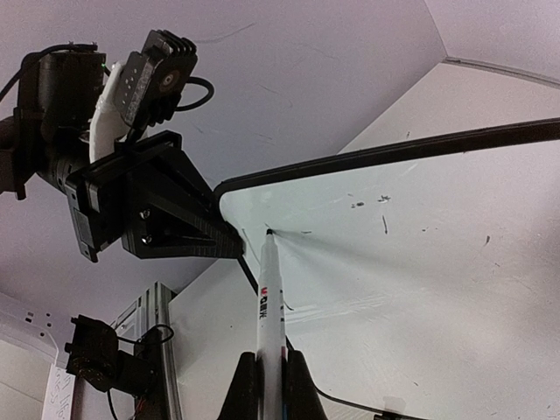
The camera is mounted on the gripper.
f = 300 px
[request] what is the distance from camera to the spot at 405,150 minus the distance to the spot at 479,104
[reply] roughly -265 millimetres
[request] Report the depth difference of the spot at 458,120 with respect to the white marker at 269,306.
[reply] roughly 263 millimetres
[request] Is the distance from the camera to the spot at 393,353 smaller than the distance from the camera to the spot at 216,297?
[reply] yes
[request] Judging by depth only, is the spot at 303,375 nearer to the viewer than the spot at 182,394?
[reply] yes
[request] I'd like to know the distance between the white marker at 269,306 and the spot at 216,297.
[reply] roughly 381 millimetres
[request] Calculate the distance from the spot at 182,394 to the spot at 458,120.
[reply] roughly 567 millimetres
